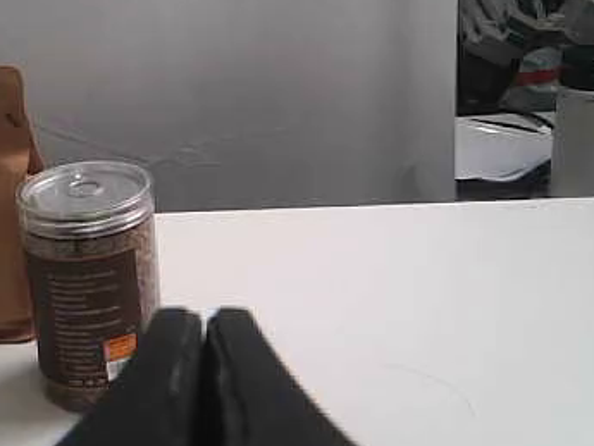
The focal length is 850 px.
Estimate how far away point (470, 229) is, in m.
0.679
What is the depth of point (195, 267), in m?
0.638
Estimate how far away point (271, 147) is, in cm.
96.5
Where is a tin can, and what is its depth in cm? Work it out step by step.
Location: (90, 279)
Edge pixels: (31, 292), (157, 276)
Apparent size = √((157 − 31)² + (292 − 276)²) = 127 px
Actual size ≈ 7.1 cm
Depth = focal length × actual size / apparent size = 850 × 7.1 / 127 = 47.5 cm
